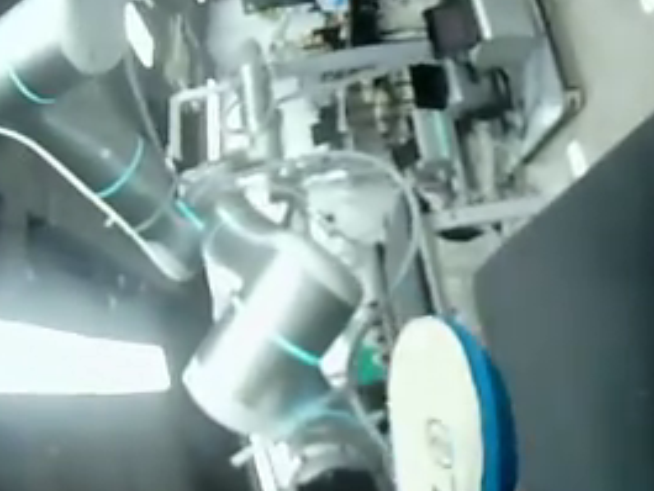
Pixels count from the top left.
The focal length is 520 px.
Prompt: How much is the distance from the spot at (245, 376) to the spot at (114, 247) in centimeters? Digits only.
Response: 366

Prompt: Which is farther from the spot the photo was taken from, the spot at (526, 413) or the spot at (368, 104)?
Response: spot at (368, 104)

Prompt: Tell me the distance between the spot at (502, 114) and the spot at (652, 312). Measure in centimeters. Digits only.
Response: 211

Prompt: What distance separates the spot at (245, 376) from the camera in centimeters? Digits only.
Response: 42

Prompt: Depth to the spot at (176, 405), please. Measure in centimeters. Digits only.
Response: 427

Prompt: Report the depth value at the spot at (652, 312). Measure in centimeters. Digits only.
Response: 28

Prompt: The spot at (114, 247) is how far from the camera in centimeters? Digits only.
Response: 373

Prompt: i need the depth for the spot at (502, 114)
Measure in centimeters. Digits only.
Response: 221

